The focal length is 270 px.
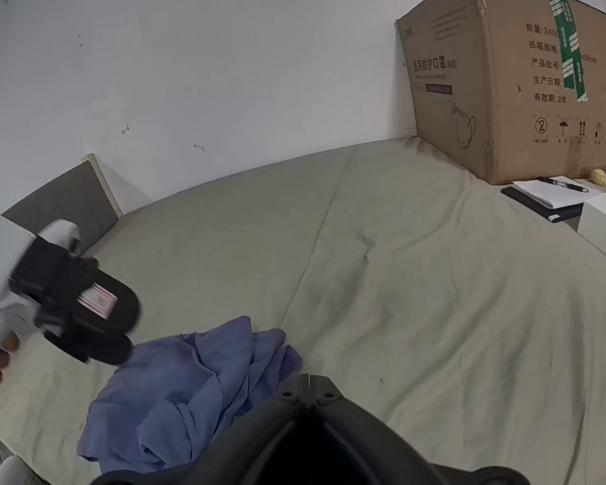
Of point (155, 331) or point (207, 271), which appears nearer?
point (155, 331)

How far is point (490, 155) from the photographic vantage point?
52.9cm

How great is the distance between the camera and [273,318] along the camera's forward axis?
1.186 ft

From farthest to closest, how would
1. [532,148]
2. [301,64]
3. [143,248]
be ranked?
1. [301,64]
2. [143,248]
3. [532,148]

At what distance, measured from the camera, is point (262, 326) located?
0.352m

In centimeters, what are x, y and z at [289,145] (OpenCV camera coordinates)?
(-5.6, -41.6, 113.3)

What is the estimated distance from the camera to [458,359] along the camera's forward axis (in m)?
0.239

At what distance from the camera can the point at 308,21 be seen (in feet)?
2.811

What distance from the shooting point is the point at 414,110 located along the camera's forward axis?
39.89 inches

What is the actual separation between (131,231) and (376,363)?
1017mm

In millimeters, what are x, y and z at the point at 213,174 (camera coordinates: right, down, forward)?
(-411, -317, 1209)

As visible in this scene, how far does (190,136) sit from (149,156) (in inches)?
9.65

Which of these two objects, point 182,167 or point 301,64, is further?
point 182,167

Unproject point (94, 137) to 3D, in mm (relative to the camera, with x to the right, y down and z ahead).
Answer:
(-1068, -562, 1092)

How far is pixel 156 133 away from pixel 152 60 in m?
0.348

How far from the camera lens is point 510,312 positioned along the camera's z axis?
263 millimetres

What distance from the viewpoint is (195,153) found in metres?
1.157

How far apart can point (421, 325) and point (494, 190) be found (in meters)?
0.426

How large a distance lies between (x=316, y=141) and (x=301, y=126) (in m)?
0.090

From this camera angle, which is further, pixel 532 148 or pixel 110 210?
pixel 110 210

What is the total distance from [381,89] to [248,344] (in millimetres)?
1097

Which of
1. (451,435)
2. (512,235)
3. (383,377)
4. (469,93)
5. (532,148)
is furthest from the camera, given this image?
(469,93)

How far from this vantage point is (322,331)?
32.1 cm
